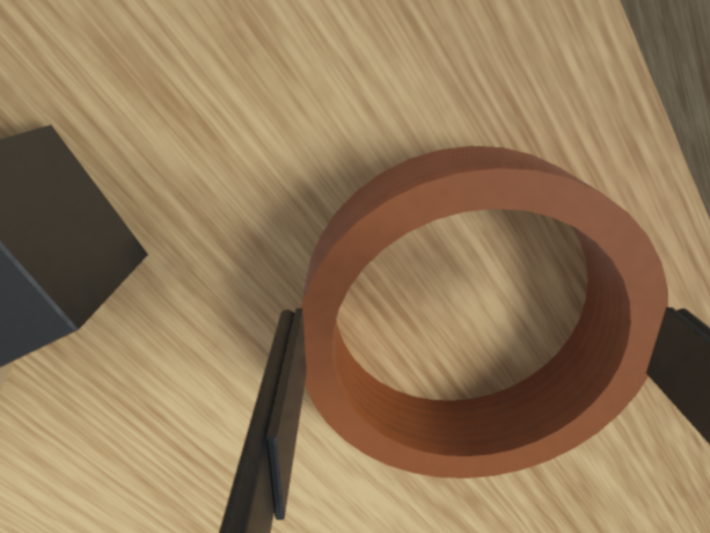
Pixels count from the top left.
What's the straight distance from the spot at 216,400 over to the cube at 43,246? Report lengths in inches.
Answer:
3.1in
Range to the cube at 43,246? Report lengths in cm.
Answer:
10.1cm
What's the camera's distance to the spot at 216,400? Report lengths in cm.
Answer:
16.0cm
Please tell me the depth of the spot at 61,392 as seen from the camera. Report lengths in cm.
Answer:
15.8cm
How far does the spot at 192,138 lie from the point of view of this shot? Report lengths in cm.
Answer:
12.3cm
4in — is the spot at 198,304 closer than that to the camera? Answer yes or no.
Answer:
no
